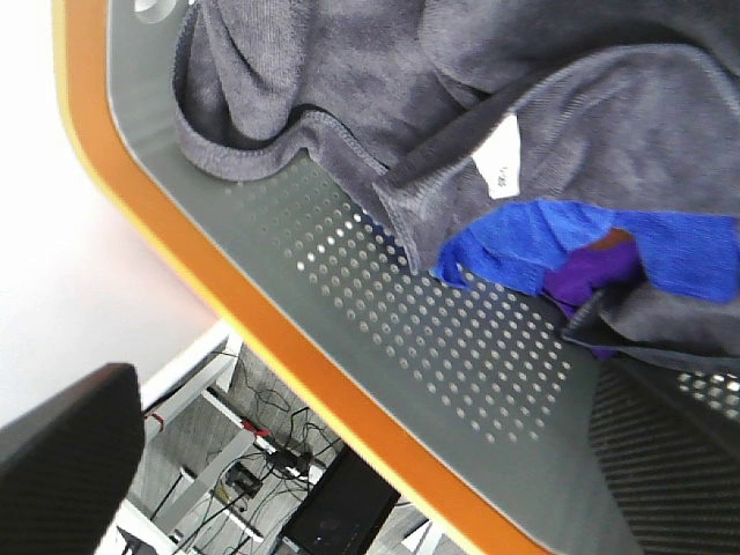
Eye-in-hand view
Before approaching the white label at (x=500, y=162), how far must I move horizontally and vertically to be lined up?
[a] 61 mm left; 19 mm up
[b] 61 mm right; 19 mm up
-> b
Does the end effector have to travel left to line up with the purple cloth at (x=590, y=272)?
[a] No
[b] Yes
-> a
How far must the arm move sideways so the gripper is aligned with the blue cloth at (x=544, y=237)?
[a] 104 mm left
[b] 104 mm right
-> b
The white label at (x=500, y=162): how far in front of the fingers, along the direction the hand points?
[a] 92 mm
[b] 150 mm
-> b
